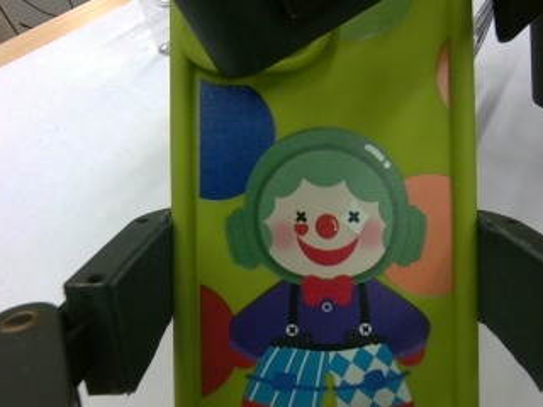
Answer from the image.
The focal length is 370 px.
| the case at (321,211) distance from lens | 0.080 m |
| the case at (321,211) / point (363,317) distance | 0.026 m |
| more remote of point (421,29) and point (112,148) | Point (112,148) |
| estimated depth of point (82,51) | 0.348 m |
